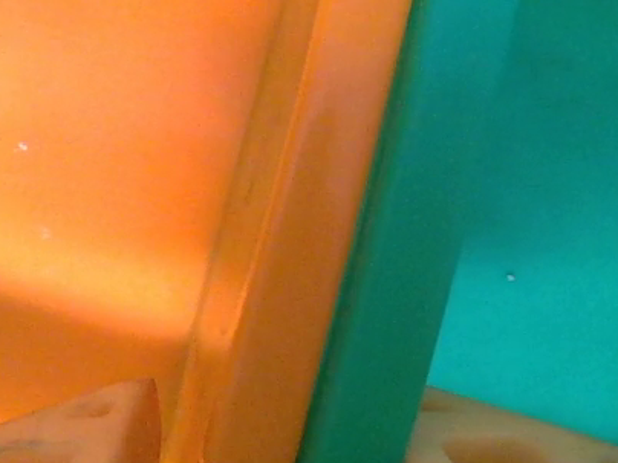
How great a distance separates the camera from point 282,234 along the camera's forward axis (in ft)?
0.200

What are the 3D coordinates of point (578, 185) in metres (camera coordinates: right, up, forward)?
(0.063, 0.011, 0.146)

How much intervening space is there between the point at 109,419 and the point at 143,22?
0.287 ft

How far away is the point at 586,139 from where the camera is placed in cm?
14.6

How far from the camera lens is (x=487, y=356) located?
148 millimetres

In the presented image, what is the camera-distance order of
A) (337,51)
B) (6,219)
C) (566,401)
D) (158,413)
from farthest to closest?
(566,401) → (6,219) → (158,413) → (337,51)

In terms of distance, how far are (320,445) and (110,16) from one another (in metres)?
0.104

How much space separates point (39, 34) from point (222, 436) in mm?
102

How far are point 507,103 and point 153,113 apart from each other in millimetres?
82

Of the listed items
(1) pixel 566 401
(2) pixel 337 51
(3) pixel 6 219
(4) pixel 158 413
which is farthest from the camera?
(1) pixel 566 401

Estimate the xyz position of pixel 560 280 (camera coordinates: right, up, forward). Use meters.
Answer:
(0.059, -0.011, 0.147)

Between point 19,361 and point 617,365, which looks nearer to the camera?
point 19,361

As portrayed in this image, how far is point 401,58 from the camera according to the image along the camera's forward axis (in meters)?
0.061

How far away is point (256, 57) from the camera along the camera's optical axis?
0.131 meters

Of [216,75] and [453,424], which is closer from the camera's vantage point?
[453,424]

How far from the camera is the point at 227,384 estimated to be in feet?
0.205

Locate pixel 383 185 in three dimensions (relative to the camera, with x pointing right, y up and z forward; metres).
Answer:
(0.007, 0.005, 0.060)

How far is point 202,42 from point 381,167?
0.274ft

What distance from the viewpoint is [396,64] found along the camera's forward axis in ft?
0.201

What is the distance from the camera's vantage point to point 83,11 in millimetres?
124

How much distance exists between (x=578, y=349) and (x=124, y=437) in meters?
0.116

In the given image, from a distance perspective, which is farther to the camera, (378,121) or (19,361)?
(19,361)

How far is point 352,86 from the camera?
6.1cm
